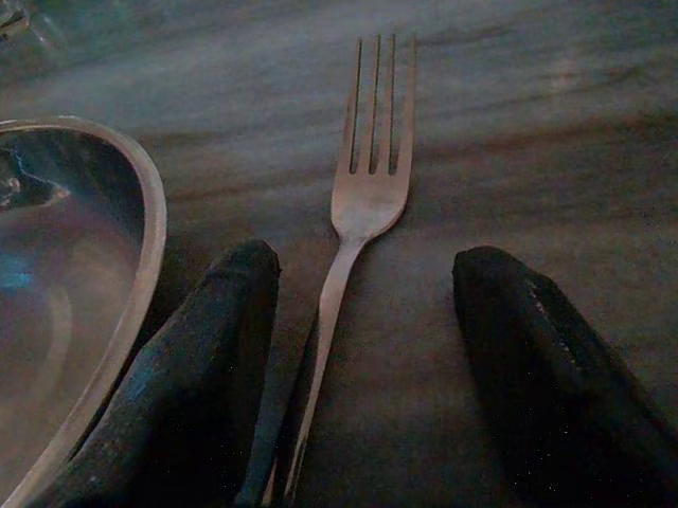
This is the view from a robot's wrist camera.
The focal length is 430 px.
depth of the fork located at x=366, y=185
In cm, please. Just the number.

12.1

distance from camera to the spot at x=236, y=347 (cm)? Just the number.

6.8

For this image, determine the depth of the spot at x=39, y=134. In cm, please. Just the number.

12.2

